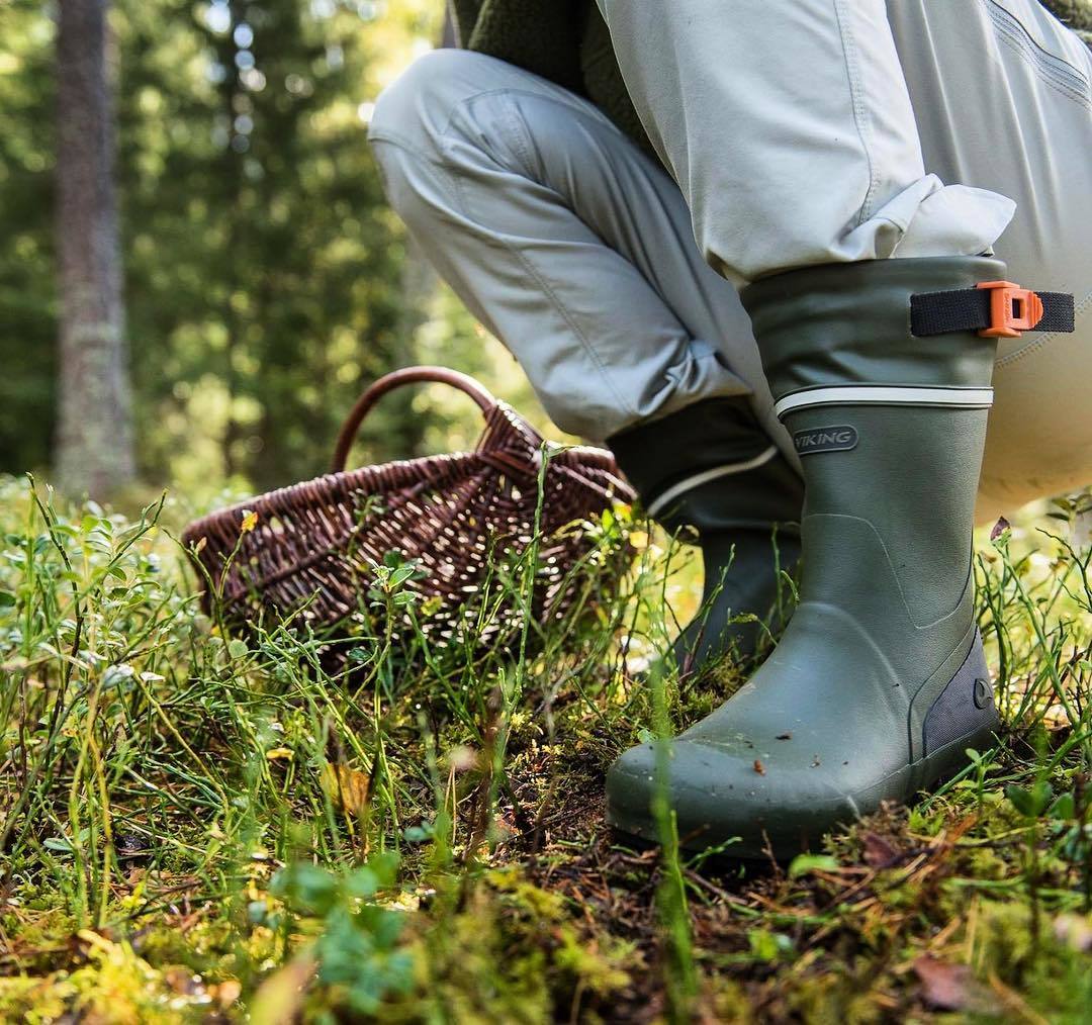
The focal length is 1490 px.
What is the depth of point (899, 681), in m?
0.936
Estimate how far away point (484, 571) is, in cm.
127.4
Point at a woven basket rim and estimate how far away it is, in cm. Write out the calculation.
Pixel: (376, 474)
Edge pixels: (182, 533), (609, 451)
Apparent size = √((609 − 182)² + (533 − 451)²) = 435 px
Real size ≈ 36.7 cm
Depth = focal length × real size / apparent size = 1490 × 36.7 / 435 = 125.7 cm
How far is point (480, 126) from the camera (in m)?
1.300
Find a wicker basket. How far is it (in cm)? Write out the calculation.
Pixel: (415, 524)
Edge pixels: (205, 570), (631, 491)
Apparent size = √((631 − 205)² + (570 − 491)²) = 433 px
Real size ≈ 36.9 cm
Depth = focal length × real size / apparent size = 1490 × 36.9 / 433 = 127.0 cm
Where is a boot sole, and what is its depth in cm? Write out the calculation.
Pixel: (838, 814)
Edge pixels: (619, 833), (993, 745)
Apparent size = √((993 − 619)² + (833 − 745)²) = 384 px
Real size ≈ 22.6 cm
Depth = focal length × real size / apparent size = 1490 × 22.6 / 384 = 87.7 cm
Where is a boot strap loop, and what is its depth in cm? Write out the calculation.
Pixel: (991, 310)
Edge pixels: (910, 312), (1072, 310)
Apparent size = √((1072 − 910)² + (312 − 310)²) = 162 px
Real size ≈ 10.3 cm
Depth = focal length × real size / apparent size = 1490 × 10.3 / 162 = 94.7 cm
